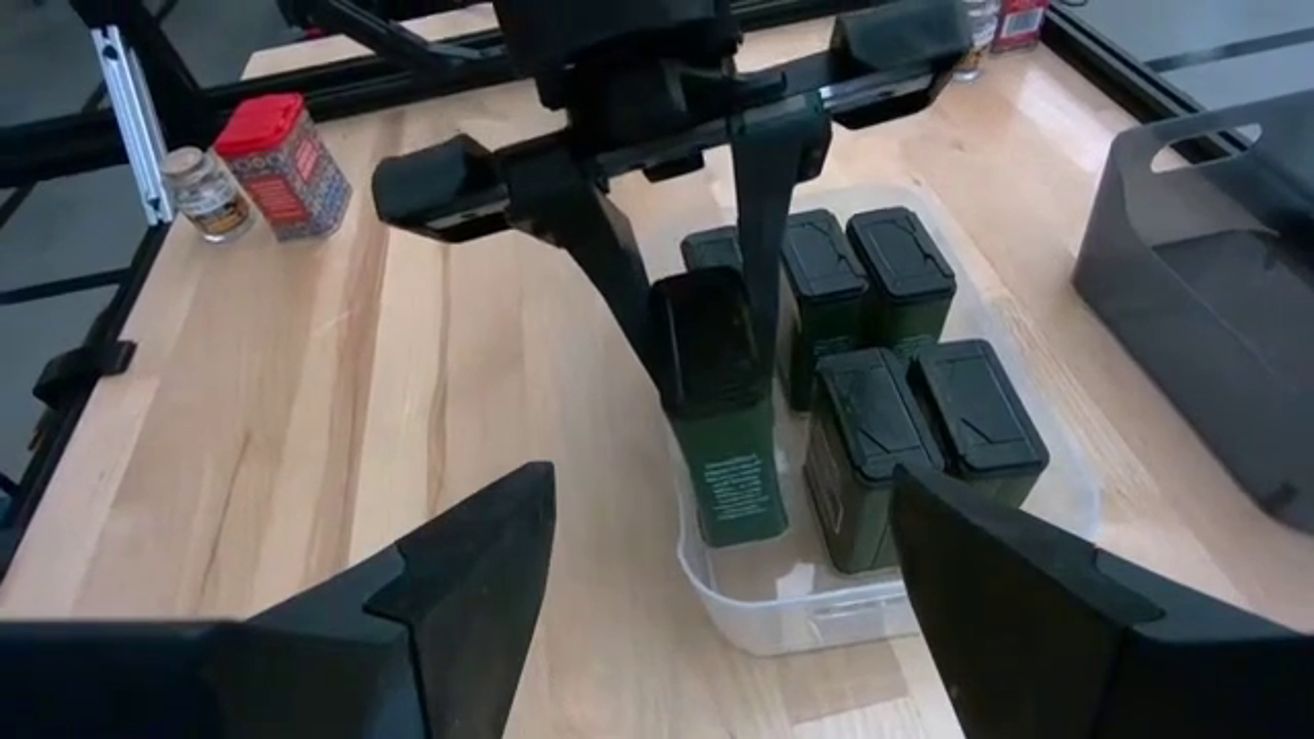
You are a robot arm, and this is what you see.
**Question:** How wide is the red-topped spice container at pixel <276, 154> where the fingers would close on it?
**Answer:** 0.061 m

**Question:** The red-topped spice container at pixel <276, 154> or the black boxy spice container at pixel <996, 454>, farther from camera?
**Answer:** the red-topped spice container

